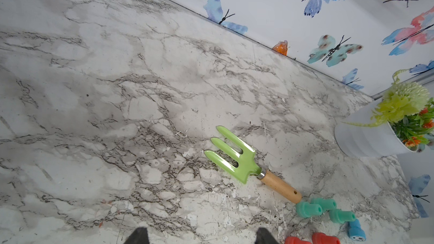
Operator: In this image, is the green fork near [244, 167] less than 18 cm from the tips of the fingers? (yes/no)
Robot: No
